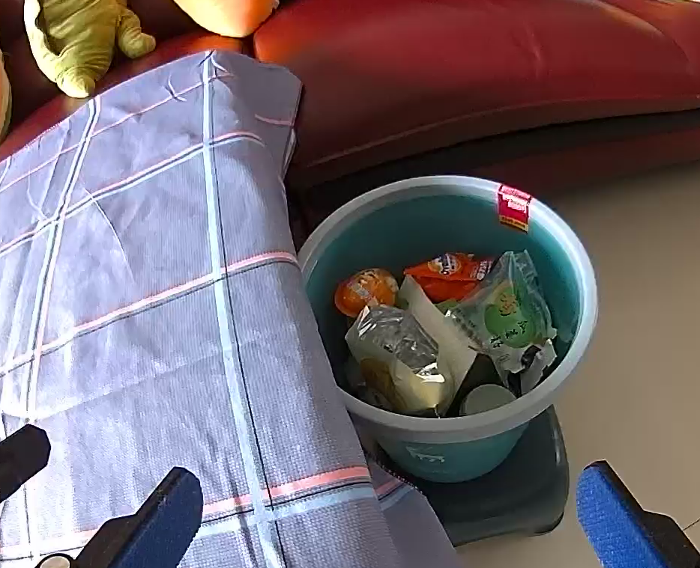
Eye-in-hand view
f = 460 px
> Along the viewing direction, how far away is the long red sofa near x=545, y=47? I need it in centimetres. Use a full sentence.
The long red sofa near x=545, y=47 is at a depth of 57.0 cm.
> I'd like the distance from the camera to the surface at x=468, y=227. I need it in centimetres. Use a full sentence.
Relative to the camera, the surface at x=468, y=227 sits at a depth of 41.8 cm.
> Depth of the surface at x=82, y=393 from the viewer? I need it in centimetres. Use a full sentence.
The camera sees the surface at x=82, y=393 at a depth of 26.1 cm.
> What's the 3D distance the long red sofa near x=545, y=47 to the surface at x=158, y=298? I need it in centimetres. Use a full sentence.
The long red sofa near x=545, y=47 and the surface at x=158, y=298 are 61.0 cm apart.
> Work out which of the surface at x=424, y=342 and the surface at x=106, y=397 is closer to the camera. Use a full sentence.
Between the surface at x=424, y=342 and the surface at x=106, y=397, the one more in the foreground is the surface at x=106, y=397.
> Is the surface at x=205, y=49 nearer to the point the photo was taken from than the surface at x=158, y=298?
No.
